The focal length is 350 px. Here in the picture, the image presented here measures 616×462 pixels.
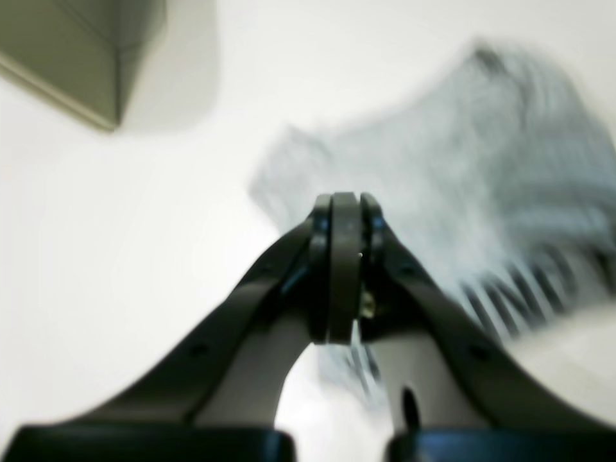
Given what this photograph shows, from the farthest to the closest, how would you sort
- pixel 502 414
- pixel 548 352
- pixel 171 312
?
pixel 171 312 → pixel 548 352 → pixel 502 414

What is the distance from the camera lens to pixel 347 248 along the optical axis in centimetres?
9.5

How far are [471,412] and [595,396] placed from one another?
23.7 cm

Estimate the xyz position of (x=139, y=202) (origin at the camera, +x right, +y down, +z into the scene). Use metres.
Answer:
(-0.158, -0.027, 0.351)

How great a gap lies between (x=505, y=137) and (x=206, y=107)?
27.2 cm

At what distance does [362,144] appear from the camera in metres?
0.291

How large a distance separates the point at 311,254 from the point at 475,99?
248 millimetres

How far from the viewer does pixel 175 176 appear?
1.128 ft

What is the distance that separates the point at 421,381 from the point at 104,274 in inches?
13.58

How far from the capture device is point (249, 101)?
1.108ft

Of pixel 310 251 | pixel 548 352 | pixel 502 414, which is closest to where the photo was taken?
pixel 502 414

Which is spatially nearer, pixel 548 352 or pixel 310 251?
pixel 310 251

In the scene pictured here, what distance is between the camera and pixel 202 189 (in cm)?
33.5

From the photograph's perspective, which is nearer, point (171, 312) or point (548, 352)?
point (548, 352)

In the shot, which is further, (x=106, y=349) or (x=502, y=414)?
(x=106, y=349)

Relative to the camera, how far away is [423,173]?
269 millimetres

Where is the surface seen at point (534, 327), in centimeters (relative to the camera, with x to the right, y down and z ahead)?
(15.3, 6.5, 21.8)

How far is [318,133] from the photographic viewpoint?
30.8 centimetres

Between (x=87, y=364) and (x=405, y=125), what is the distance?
0.343m

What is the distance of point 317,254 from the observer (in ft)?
0.312

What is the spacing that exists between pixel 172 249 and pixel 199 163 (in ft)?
0.270

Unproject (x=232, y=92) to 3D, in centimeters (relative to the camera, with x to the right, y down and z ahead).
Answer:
(-7.1, -13.4, 34.8)

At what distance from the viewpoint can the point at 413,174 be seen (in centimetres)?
27.1
